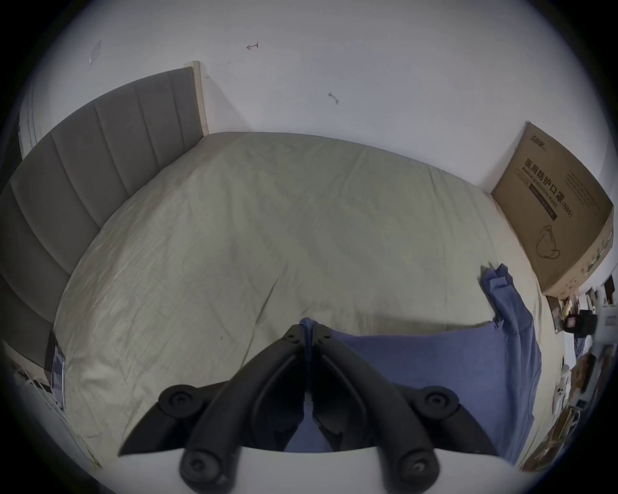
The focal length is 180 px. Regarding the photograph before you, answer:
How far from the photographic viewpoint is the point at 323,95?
1.782 feet

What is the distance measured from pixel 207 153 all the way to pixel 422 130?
0.833 m

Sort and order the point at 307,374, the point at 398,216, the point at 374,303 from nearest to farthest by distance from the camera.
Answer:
the point at 307,374 < the point at 374,303 < the point at 398,216

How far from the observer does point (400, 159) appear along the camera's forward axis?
1.969 ft

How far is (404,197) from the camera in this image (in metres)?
0.425

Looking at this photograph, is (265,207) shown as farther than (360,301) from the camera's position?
Yes

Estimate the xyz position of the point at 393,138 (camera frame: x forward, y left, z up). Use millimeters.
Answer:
(619, -348, 455)

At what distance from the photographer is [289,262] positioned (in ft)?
0.913

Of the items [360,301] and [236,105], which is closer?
[360,301]

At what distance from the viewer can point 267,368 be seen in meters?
0.065

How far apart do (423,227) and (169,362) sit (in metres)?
0.522

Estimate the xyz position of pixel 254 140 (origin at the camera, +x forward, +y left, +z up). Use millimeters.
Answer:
(600, 208, 409)

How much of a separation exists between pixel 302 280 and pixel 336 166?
14.69 inches

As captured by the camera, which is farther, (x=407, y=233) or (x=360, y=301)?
(x=407, y=233)

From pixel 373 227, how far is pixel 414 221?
0.116 meters

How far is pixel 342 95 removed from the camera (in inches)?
20.89

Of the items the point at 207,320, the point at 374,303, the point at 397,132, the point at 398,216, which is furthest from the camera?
the point at 397,132

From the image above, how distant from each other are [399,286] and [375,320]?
75 mm

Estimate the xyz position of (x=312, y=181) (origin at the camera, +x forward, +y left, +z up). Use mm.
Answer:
(423, -6, 160)

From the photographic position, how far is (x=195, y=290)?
0.233m

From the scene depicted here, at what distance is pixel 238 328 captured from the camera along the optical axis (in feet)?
0.687

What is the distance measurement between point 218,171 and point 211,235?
0.249 meters

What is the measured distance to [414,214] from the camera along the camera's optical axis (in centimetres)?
38.4
